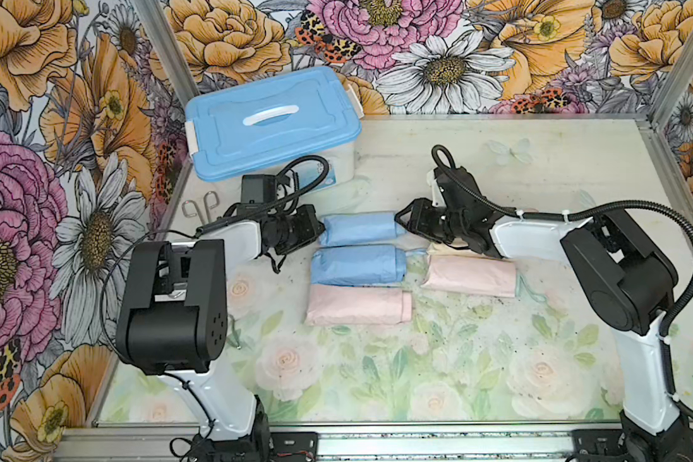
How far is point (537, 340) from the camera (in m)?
0.878
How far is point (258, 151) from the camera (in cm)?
93.7
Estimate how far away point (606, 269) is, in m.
0.552
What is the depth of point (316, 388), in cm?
82.5
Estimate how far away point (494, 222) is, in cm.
75.5
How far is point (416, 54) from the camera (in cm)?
113.6
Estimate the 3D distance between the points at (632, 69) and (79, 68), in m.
1.163
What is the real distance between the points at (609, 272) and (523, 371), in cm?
38.2
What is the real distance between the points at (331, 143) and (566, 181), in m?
0.550
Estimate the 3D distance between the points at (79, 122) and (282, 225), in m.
0.385
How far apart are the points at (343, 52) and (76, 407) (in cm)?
85.0
